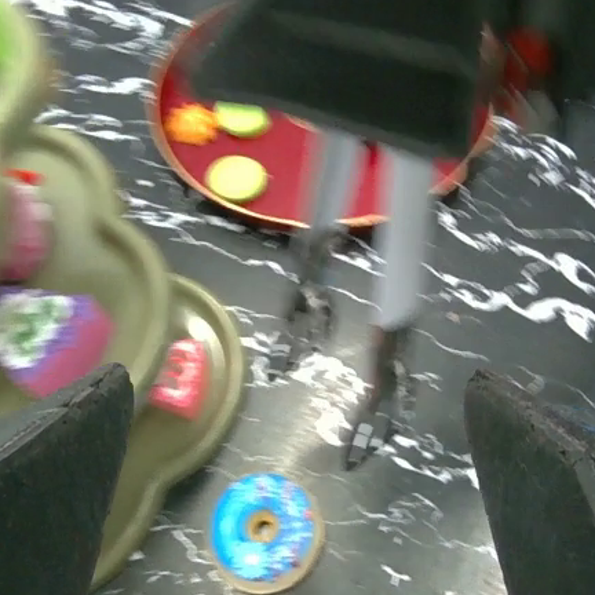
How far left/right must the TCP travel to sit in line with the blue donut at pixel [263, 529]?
Best guess: 2.3 cm to the left.
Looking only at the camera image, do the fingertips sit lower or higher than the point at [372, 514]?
The fingertips are higher in the camera image.
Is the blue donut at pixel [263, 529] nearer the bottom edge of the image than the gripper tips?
Yes.
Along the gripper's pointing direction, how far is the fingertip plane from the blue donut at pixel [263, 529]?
Approximately 4.5 cm.
